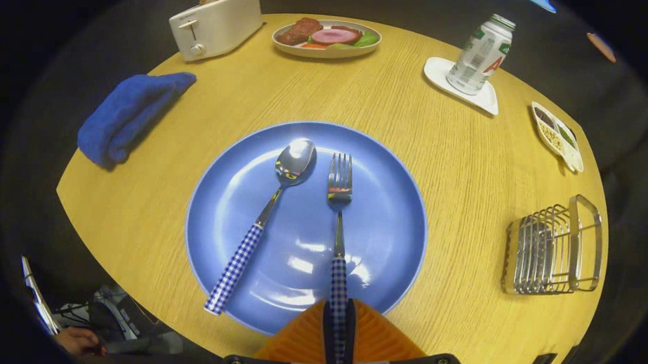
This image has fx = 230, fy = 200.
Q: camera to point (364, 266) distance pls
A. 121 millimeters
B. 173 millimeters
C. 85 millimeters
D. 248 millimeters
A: B
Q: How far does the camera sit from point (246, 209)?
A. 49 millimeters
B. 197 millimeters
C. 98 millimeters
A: B
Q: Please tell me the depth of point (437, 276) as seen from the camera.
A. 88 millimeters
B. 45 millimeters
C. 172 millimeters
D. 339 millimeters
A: C
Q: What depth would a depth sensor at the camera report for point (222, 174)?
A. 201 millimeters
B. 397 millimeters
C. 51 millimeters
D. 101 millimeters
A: A
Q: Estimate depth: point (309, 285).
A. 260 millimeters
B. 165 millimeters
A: B
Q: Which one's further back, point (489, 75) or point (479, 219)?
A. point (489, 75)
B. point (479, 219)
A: A
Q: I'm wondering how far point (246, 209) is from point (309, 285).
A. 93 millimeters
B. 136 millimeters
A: A
